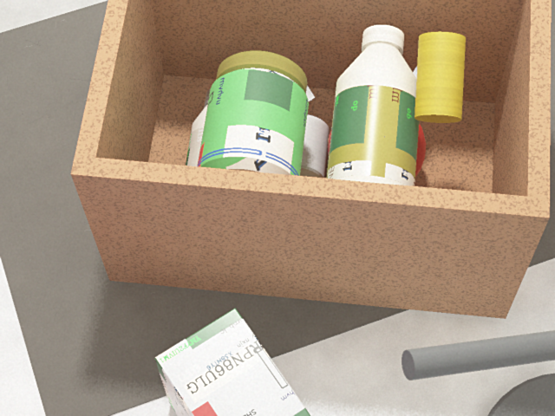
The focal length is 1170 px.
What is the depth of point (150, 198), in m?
0.76
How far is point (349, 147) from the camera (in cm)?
79.2
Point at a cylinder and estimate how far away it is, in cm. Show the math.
Location: (440, 77)
Edge pixels: (437, 122), (442, 32)
Size in pixels = sqrt((442 - 437)^2 + (122 - 32)^2) = 90 px
True size: about 6.1 cm
Distance from the camera = focal length * true size / size in pixels = 1170 * 6.1 / 90 = 79.3 cm
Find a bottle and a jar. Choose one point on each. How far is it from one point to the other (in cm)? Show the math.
Bottle: at (375, 114), depth: about 79.4 cm
Jar: at (256, 115), depth: about 78.7 cm
Gap in the image plane: about 8.1 cm
Depth gap = 79.4 - 78.7 = 0.7 cm
Distance = sqrt(gap in the image plane^2 + depth gap^2) = sqrt(8.1^2 + 0.7^2) = 8.1 cm
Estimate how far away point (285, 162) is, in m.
0.78
